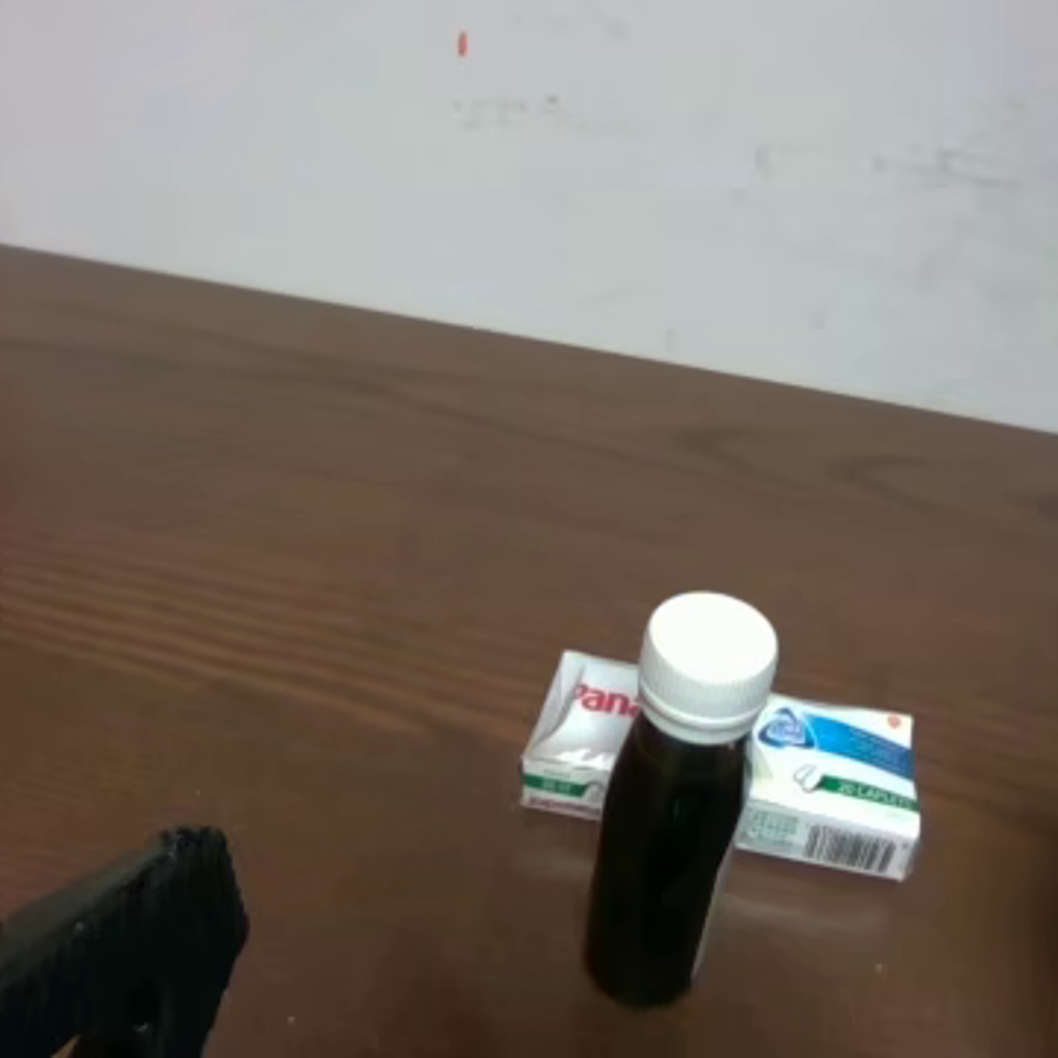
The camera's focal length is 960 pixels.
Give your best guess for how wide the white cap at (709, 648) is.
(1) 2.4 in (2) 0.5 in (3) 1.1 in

3

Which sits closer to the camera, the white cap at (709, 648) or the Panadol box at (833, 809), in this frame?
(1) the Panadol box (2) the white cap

2

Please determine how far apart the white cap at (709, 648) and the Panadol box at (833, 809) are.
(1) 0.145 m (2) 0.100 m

2

